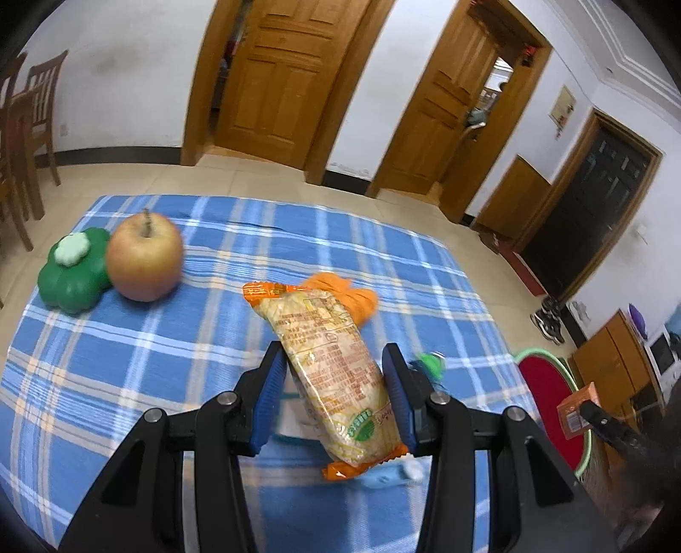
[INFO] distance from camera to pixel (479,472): 156 millimetres.
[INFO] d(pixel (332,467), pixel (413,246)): 332 millimetres.
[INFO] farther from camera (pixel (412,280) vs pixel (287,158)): Pixel (287,158).
